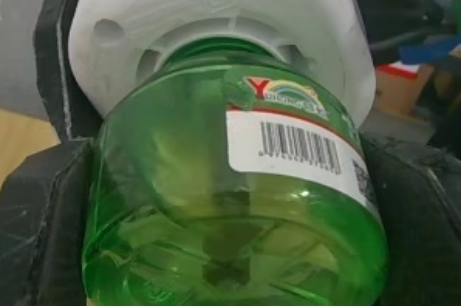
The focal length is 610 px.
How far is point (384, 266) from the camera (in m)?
0.081
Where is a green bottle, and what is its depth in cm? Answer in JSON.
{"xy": [234, 237], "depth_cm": 7.6}
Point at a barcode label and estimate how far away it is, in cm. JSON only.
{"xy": [265, 144], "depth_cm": 7.7}
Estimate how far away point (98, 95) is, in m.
0.116
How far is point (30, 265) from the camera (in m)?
0.065
